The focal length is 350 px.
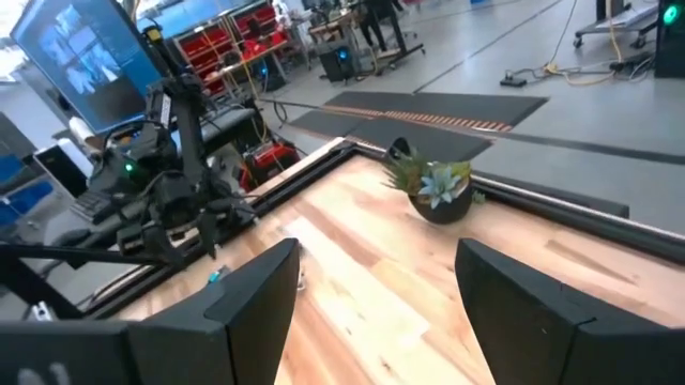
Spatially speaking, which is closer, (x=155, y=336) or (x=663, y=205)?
(x=155, y=336)

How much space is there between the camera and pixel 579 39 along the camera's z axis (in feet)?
10.774

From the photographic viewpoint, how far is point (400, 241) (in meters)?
0.582

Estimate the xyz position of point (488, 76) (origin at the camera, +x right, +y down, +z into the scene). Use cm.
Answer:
(145.0, -118.2, 348.1)

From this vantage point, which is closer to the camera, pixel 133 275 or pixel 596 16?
pixel 133 275

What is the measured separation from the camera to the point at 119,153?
57.5 centimetres

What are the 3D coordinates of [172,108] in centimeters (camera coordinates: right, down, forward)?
(-37.6, -18.4, 74.6)

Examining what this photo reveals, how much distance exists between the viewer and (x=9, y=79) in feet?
13.696

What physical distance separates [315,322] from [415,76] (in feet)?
14.510

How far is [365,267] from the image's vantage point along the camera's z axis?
0.560 m

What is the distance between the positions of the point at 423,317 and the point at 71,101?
1514 mm

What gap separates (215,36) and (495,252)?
235.57 inches

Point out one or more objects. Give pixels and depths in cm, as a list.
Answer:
- plant [435, 187]: 51.0 cm

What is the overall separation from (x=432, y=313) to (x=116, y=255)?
2.180ft

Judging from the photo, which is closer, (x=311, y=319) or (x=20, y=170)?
(x=311, y=319)

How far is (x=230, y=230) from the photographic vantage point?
82.7cm

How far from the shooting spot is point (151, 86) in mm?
744

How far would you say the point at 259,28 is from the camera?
5.328 m
